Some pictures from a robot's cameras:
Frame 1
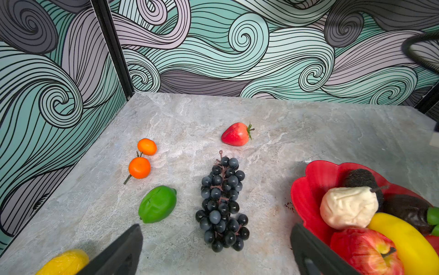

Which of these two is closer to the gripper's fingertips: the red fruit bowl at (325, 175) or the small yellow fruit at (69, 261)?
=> The small yellow fruit
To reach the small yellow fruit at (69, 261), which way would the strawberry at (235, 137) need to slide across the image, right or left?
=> Left
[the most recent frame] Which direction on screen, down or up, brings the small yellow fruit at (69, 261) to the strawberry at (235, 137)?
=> Up
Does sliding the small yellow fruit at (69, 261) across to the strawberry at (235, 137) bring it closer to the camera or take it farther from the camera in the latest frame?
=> Farther
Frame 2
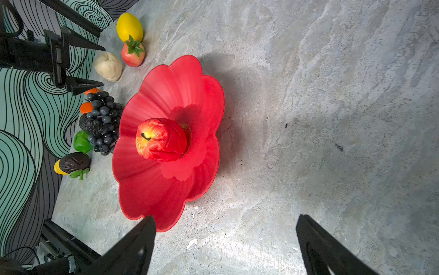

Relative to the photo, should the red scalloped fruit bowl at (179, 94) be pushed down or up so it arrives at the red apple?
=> Down
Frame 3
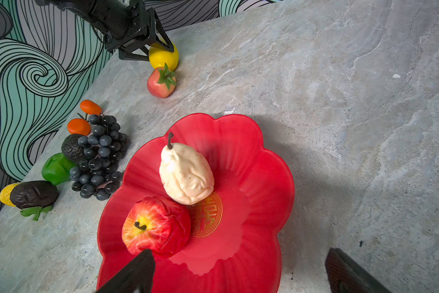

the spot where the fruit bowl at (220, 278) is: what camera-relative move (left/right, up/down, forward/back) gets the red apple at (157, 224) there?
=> Right 0.070 m, then down 0.054 m, then back 0.002 m
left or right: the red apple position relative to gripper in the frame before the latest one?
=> Left
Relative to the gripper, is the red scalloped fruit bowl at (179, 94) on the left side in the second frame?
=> Yes
